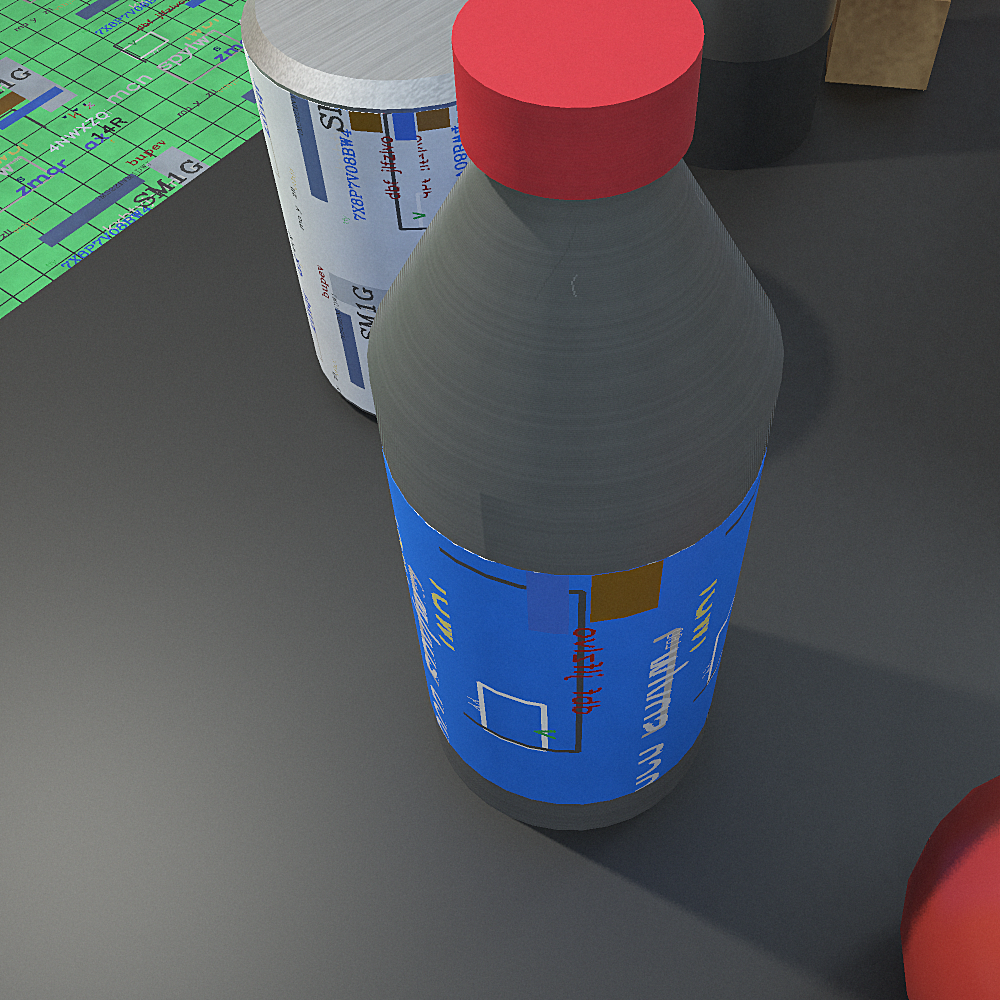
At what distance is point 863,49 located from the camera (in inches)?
15.99

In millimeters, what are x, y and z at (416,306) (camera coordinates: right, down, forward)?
(-12, -27, 170)

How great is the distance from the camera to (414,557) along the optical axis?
0.671 ft

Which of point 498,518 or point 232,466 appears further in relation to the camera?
point 232,466

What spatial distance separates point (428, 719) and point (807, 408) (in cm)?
13.7

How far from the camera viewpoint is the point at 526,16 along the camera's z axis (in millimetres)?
145

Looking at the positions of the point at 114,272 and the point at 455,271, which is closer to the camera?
the point at 455,271

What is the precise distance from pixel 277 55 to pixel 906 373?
7.53 inches

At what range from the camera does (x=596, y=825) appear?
0.863 ft

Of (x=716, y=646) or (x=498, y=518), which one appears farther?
(x=716, y=646)

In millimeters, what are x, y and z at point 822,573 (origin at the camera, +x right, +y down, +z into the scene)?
(81, 18, 301)

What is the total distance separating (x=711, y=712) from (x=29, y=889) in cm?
15.7

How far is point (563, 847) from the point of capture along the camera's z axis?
0.860 feet

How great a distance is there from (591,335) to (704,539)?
0.044 metres

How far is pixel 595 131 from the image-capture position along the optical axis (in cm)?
13.7

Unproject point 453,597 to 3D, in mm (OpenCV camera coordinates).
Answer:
(-8, 16, 200)

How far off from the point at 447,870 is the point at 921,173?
10.62 inches

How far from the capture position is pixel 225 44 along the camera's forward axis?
63.31 inches

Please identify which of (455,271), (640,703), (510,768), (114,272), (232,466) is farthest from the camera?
(114,272)

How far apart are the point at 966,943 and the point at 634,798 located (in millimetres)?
77

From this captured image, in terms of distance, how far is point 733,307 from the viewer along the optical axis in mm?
167

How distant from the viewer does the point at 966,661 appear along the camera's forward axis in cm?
28.5

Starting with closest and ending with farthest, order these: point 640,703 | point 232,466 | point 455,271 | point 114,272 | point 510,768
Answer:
point 455,271
point 640,703
point 510,768
point 232,466
point 114,272
